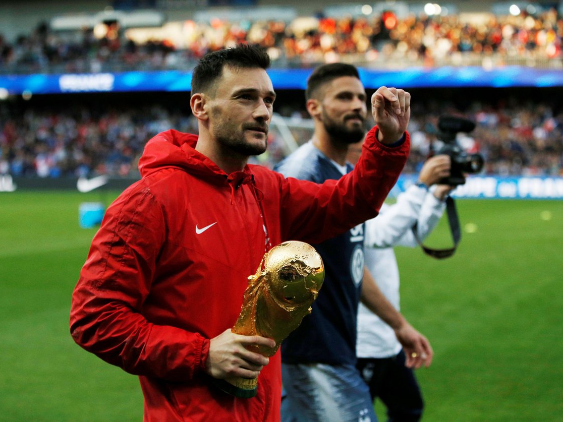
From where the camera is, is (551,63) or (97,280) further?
(551,63)

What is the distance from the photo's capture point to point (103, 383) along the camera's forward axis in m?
6.10

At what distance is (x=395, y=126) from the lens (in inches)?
96.2

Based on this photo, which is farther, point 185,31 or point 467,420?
point 185,31

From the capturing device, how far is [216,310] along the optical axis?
2.18 metres

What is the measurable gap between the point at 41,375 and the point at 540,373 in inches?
174

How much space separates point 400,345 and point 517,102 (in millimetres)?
28976

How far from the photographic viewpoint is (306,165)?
3.54 metres

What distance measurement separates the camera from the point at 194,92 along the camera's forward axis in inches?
97.0

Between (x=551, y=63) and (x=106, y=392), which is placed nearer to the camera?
(x=106, y=392)

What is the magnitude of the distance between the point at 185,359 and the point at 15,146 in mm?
35712

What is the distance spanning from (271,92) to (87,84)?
35.1 meters

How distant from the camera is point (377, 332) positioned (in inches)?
157

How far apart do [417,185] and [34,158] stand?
32.9m

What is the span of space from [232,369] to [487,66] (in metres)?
29.1

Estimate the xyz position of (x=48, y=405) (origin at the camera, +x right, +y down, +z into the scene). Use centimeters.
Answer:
(-184, 153, 554)

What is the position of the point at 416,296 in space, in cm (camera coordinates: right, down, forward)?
(179, 113, 926)

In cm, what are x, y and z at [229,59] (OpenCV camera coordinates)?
(-17, -51, 236)

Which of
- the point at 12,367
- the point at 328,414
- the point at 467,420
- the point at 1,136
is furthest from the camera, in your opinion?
the point at 1,136

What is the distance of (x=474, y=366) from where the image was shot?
637cm

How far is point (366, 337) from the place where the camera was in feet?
13.1

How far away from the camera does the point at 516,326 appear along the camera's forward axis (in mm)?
7641

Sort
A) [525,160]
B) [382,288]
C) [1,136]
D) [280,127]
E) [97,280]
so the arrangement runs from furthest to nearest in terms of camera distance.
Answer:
[1,136]
[525,160]
[280,127]
[382,288]
[97,280]
